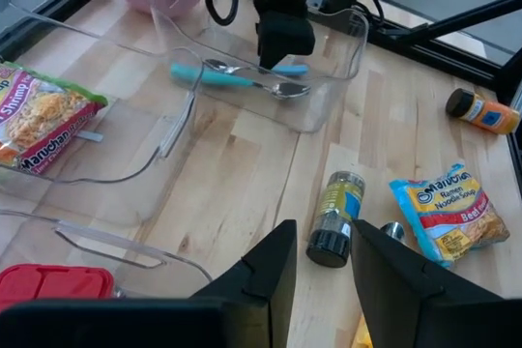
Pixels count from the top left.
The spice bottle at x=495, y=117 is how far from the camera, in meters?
About 0.528 meters from the camera.
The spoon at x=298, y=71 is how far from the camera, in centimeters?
The camera is 48.4 centimeters from the spoon at x=298, y=71.
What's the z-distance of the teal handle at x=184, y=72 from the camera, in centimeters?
42.7 centimeters.
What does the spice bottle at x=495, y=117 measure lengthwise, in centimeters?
My estimate is 12.4 centimeters.
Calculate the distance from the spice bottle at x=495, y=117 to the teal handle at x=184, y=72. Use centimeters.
My estimate is 50.4 centimeters.
